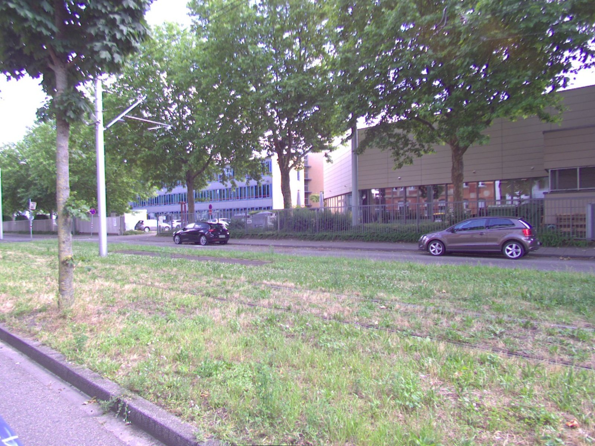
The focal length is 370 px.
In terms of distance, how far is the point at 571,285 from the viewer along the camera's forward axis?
719cm

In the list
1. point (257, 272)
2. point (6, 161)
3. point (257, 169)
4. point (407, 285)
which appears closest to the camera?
point (407, 285)

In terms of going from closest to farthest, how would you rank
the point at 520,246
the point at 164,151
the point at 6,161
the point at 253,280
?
the point at 253,280 → the point at 520,246 → the point at 164,151 → the point at 6,161

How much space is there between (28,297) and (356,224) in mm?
17687

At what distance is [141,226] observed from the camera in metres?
40.7

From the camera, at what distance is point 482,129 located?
1377cm

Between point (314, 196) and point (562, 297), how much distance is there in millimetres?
45098

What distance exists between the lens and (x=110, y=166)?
37.2 meters

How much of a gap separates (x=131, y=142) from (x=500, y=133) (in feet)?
84.2

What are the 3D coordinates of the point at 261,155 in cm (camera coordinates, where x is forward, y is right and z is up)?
(3334, -327, 588)

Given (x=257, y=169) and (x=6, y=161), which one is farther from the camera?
(x=6, y=161)

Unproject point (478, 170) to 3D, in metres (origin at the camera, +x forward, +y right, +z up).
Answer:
(24.42, 11.50, 3.23)

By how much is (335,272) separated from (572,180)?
756 inches

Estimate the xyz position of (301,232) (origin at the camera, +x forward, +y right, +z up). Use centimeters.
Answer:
(2425, 24, -62)

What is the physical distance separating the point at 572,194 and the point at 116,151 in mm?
32864

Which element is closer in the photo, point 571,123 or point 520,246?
point 520,246

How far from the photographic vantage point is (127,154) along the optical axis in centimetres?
3332

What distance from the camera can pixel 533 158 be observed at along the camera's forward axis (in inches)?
895

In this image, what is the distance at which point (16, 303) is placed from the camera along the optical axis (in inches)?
255

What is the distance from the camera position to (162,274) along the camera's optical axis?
31.4 feet

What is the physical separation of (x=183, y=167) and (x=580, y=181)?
24.2m

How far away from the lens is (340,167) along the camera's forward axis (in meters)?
34.8

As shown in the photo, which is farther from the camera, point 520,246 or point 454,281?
point 520,246
